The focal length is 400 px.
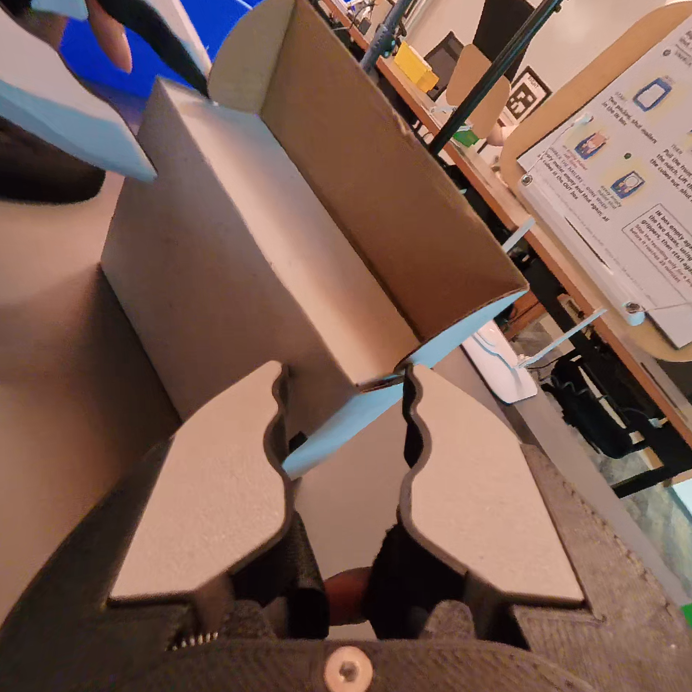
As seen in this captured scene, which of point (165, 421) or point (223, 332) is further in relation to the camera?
point (165, 421)

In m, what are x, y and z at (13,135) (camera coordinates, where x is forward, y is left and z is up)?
(0.225, 0.171, 0.105)

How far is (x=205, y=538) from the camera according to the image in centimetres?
6.7

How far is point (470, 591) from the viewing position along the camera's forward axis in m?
0.06

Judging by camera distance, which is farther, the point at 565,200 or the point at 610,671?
the point at 565,200

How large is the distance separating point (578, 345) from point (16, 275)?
6.165 ft

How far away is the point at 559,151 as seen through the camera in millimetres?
501

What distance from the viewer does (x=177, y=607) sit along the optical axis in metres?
0.06

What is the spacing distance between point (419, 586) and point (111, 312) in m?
0.21

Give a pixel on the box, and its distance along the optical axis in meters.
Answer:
(231, 251), 0.159 meters

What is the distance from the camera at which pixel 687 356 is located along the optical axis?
1.336 ft

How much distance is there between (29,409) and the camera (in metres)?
0.16

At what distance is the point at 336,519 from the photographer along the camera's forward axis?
220 mm

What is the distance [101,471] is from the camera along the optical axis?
0.16m

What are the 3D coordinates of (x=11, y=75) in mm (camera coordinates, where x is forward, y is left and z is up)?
(138, 103, 81)

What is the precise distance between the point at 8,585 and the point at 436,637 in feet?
0.48

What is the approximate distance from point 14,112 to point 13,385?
9.7cm

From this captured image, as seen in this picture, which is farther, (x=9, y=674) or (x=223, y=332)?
(x=223, y=332)
